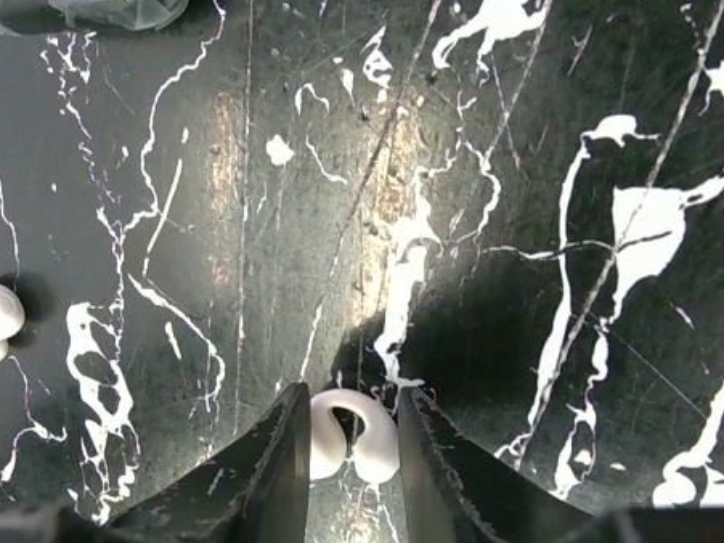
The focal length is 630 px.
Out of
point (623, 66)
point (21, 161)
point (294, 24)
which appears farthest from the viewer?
point (21, 161)

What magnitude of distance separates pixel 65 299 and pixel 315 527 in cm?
10.1

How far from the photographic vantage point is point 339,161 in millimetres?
141

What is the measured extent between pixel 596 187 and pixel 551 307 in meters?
0.026

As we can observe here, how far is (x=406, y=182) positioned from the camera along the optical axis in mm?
136

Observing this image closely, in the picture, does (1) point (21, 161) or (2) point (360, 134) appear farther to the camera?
(1) point (21, 161)

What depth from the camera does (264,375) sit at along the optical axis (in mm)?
166

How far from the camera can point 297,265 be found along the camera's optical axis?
15.3 cm

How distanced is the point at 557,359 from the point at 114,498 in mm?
157

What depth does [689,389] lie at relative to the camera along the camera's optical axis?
124mm

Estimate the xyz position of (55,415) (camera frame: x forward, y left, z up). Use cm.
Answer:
(20.7, 10.3, -4.8)

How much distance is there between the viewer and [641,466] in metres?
0.132

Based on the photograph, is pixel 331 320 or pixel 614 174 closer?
pixel 614 174

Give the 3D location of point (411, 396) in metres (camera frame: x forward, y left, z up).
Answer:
(0.132, -0.011, -0.026)

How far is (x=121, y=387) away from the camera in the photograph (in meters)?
0.191

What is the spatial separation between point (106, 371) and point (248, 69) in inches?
4.08

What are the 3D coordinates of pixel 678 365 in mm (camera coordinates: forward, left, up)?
(124, -63, -19)

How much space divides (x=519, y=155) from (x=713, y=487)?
0.261 ft

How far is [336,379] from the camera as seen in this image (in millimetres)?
157

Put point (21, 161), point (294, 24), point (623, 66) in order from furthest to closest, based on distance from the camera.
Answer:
point (21, 161) > point (294, 24) > point (623, 66)

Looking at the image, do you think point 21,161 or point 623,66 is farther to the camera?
point 21,161

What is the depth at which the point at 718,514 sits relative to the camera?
33 millimetres
